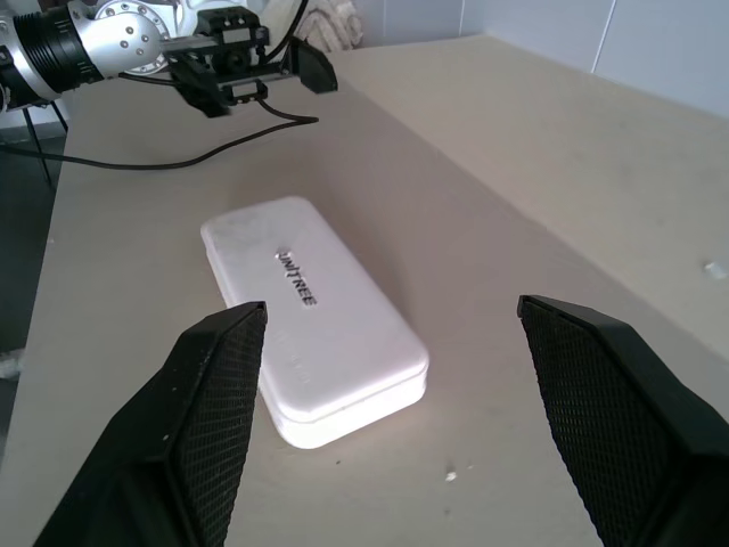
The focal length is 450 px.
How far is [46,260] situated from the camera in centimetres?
34.4

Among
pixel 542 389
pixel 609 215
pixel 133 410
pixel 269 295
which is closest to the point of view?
pixel 133 410

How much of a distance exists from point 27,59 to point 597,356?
0.391 meters

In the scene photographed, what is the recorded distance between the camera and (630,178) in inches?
17.49

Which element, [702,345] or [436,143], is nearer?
[702,345]

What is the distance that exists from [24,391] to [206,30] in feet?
0.856

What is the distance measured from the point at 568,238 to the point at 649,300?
8.0cm

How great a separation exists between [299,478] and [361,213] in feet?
0.742

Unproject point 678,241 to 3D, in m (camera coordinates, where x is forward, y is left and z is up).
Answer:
(0.362, -0.264, 0.026)

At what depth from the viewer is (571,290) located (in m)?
0.316

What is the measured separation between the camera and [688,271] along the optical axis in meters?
0.333

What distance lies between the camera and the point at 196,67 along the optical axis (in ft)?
1.031

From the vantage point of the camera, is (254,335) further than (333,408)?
No

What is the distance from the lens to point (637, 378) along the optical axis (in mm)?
65

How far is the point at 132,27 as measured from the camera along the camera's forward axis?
31.8 centimetres

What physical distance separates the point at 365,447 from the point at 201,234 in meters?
0.199

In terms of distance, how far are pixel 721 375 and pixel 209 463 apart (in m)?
0.308

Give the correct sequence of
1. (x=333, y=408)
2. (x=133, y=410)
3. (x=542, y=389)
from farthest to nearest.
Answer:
1. (x=333, y=408)
2. (x=542, y=389)
3. (x=133, y=410)

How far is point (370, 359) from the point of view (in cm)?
23.5

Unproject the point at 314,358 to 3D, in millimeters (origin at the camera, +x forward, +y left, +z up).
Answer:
(236, 22, -45)

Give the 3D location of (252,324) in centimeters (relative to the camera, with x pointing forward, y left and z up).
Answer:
(9.4, 2.2, -1.1)

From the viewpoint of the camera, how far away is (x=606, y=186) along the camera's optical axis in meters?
0.433

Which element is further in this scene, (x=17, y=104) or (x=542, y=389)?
(x=17, y=104)
